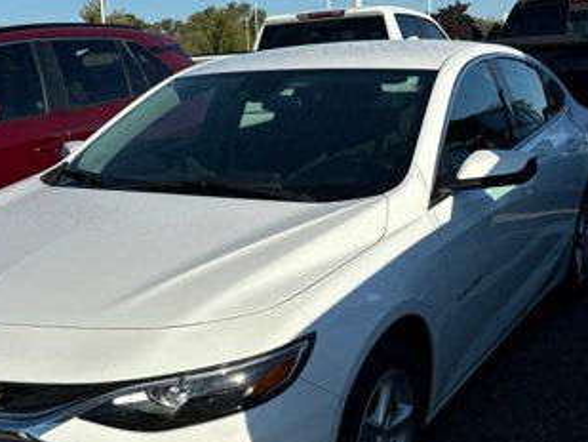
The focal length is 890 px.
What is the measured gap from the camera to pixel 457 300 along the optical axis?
3292mm

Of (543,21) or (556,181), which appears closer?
(556,181)

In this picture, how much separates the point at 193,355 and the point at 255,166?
139cm

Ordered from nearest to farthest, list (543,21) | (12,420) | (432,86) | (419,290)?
(12,420), (419,290), (432,86), (543,21)

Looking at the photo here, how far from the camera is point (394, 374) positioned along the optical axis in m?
2.82

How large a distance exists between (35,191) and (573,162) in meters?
2.97

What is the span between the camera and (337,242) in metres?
2.75

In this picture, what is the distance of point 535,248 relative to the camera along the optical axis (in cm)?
437

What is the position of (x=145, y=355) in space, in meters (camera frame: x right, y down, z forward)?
(-0.37, 0.34, 2.19)

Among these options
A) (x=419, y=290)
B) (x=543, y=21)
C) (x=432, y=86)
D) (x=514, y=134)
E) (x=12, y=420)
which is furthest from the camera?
(x=543, y=21)

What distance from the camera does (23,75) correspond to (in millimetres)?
5677

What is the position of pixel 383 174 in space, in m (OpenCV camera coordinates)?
(0.31, -0.16, 3.22)

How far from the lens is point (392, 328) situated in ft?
9.11

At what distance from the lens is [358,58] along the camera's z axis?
402 centimetres

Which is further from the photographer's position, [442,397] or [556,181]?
[556,181]

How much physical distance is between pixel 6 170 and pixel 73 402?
340 centimetres

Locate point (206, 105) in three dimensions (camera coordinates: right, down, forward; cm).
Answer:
(-39, -51, 400)

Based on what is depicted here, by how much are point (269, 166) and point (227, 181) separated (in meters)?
0.18

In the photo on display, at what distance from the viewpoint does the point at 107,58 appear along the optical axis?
631 cm

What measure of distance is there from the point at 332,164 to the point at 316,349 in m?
1.13

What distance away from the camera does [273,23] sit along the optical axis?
1047 centimetres

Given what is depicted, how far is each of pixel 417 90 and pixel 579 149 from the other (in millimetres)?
1951

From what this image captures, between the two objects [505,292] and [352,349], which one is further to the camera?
[505,292]
